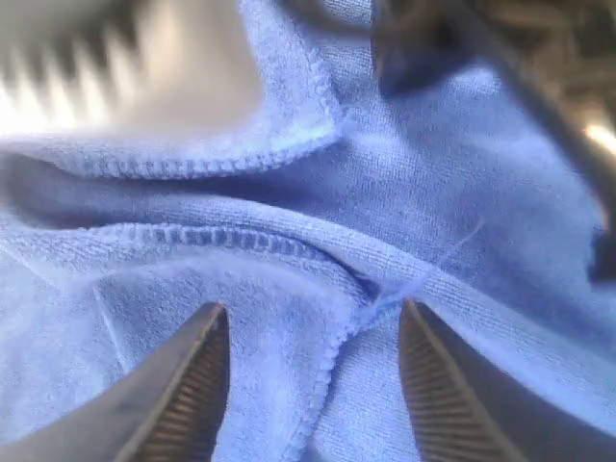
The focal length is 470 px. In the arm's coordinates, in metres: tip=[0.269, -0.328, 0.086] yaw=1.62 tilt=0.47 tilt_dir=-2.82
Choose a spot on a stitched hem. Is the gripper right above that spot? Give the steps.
Stitched hem: at (331, 356)
Spot straight below the gripper: (329, 311)
Gap right in the picture ≈ 0.001 m
Gap up in the picture ≈ -0.016 m
Picture right, in the arm's axes = (cos(yaw), sin(yaw)) = (cos(1.62), sin(1.62)) = (-0.049, 0.999)
Picture up, in the arm's axes = (-sin(yaw), cos(yaw)) = (-0.999, -0.049)
Move = gap right · picture right + gap up · picture up = 0.001 · (-0.049, 0.999) + (-0.016) · (-0.999, -0.049) = (0.016, 0.002) m
New position = tip + move = (0.269, -0.328) + (0.016, 0.002) = (0.285, -0.326) m
Length of the move = √(0.016² + 0.002²) = 0.016 m
Lined up (within 0.02 m)? 0.016 < 0.02, so yes
